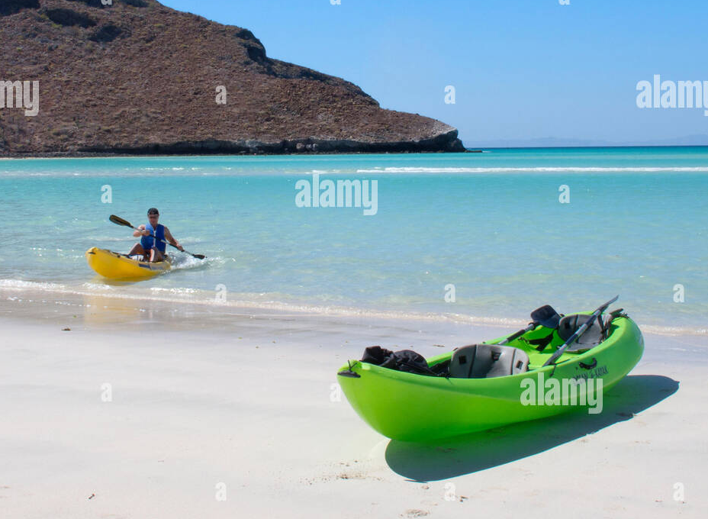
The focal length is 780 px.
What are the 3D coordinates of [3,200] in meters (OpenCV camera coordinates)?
(-10.78, -1.82, 23.68)

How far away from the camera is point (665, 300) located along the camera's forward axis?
29.8 feet

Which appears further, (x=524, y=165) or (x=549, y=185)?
(x=524, y=165)

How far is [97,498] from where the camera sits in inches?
145

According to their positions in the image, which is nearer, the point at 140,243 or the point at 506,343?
the point at 506,343

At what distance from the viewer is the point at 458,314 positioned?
849 centimetres

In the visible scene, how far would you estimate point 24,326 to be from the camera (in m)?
7.72

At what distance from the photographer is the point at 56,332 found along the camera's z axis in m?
7.46

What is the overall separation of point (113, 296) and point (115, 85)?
2804 inches

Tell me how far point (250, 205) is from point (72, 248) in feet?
28.5

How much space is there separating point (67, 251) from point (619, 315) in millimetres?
10297

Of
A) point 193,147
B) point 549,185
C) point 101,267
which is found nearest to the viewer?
point 101,267

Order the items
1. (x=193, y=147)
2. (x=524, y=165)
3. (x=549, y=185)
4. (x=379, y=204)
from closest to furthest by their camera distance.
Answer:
(x=379, y=204), (x=549, y=185), (x=524, y=165), (x=193, y=147)

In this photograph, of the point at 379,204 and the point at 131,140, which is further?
the point at 131,140

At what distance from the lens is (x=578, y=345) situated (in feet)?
19.0

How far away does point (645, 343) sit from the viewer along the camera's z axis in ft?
23.3

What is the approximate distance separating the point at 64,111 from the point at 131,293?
6498 centimetres

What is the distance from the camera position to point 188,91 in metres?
76.9

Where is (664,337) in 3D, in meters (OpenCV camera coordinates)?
(2.91, 0.73, 7.40)

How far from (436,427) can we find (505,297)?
5.24 metres

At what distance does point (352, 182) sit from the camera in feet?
113

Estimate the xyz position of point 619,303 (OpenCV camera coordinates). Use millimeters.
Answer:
(3026, 496, 8971)

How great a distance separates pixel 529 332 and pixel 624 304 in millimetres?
3350
